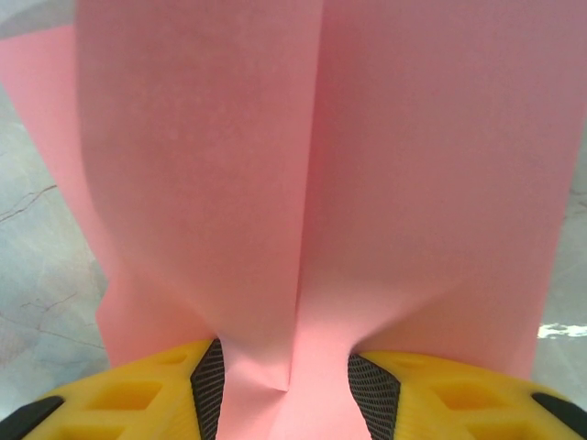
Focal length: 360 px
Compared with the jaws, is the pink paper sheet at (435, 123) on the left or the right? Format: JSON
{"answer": "right"}

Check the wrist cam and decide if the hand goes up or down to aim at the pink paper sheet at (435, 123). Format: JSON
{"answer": "up"}

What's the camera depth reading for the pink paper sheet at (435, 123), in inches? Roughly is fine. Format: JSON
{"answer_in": 2}

